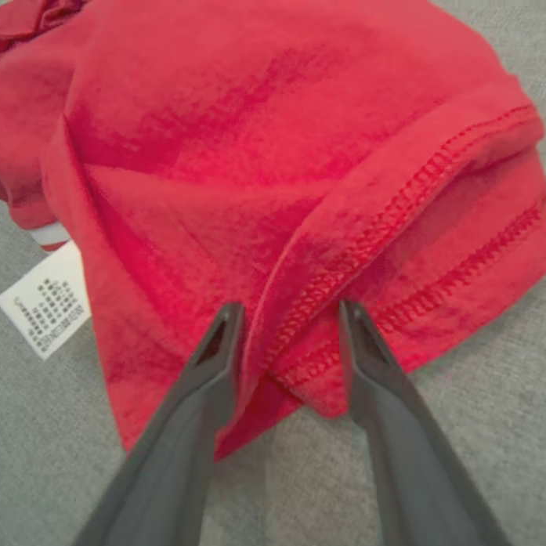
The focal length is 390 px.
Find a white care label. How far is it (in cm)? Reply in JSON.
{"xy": [45, 302], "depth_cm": 12.1}
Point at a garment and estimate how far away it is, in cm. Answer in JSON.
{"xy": [271, 150], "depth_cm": 12.2}
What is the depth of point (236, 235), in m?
0.109
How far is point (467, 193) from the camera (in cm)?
10.3
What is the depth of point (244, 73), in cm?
12.3
